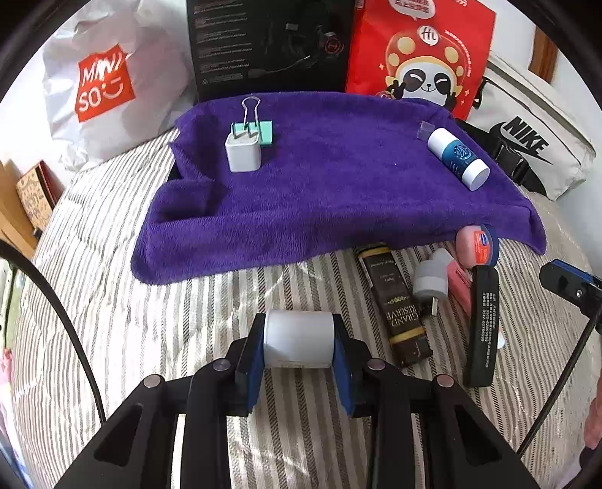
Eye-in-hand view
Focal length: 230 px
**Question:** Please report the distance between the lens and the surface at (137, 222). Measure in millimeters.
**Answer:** The camera is 164 millimeters from the surface at (137, 222).

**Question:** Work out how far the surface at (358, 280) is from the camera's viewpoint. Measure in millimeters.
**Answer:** 140 millimeters.

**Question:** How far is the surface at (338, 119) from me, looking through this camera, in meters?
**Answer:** The surface at (338, 119) sits about 0.26 meters away.

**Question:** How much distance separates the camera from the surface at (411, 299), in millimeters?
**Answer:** About 125 millimeters from the camera.

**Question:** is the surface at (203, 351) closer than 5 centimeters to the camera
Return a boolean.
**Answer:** False

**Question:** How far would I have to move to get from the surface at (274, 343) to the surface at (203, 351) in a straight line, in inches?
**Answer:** I get 2 inches.

